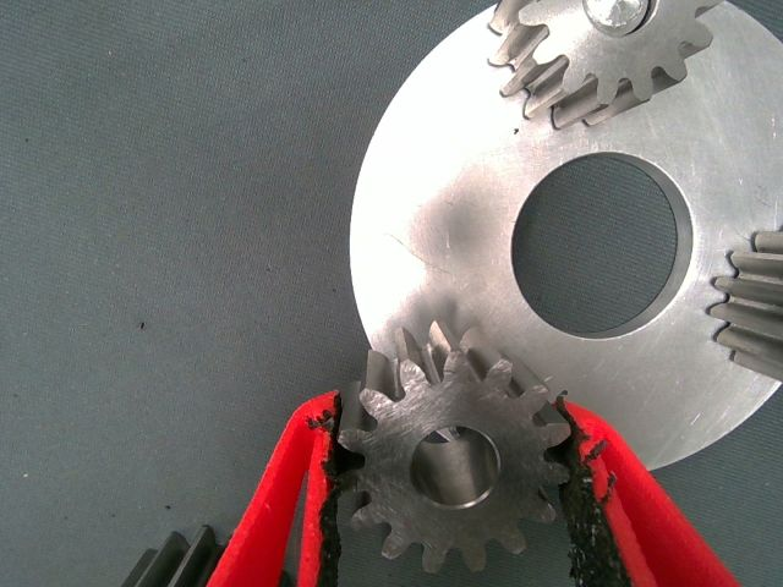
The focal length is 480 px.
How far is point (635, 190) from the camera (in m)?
0.135
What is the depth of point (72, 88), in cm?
12.5
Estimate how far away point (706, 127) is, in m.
0.126
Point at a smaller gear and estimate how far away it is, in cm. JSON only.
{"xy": [453, 470], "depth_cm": 8.9}
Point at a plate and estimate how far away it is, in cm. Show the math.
Position in the image: (453, 257)
Endpoints: (350, 236), (750, 236)
Apparent span = 750 - 350 = 400 px
True span: about 11.0 cm
Depth = focal length * true span / apparent span = 480 * 11.0 / 400 = 13.2 cm
